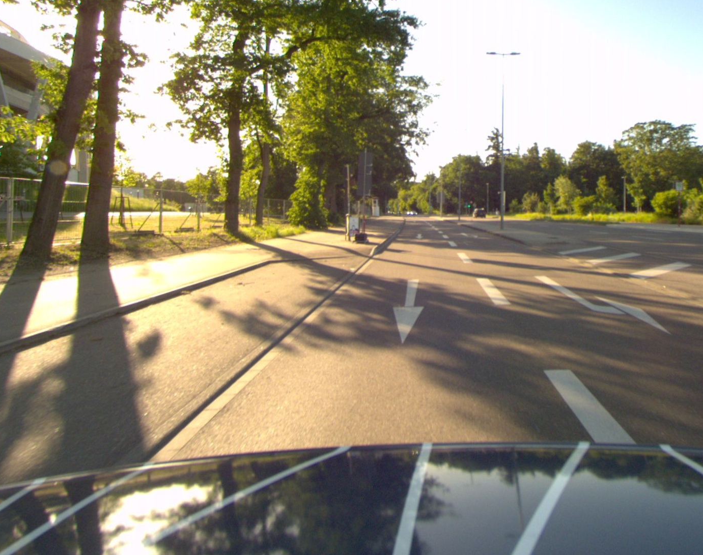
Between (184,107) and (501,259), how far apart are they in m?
14.8

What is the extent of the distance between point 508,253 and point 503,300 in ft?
28.2

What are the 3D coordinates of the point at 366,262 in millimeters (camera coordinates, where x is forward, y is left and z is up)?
(14847, -598, 508)

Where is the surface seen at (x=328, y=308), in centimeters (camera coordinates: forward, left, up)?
(843, 32, -51)

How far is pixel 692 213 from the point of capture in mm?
35157

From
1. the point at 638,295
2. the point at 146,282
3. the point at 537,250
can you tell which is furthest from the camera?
the point at 537,250

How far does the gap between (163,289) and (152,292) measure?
32cm

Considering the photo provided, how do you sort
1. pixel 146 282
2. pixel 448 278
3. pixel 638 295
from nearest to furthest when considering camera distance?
pixel 638 295 < pixel 146 282 < pixel 448 278

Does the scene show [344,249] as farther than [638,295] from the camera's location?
Yes

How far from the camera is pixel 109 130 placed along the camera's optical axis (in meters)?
11.1

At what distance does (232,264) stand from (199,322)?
6.07 meters

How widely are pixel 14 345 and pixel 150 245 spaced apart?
11.2 m

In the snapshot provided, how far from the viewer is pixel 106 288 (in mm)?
9616

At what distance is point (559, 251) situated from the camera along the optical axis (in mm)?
15881

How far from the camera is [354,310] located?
8.18m

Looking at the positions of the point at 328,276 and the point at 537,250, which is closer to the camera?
the point at 328,276

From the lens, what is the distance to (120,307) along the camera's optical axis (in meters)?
7.94

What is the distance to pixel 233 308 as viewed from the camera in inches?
327

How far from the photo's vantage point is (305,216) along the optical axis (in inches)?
1272

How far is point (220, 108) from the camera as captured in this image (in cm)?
2132

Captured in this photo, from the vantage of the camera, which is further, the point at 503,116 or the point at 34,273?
the point at 503,116

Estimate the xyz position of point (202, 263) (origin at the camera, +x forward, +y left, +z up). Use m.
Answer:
(13.27, 3.81, 0.44)

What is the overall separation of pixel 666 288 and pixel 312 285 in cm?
725
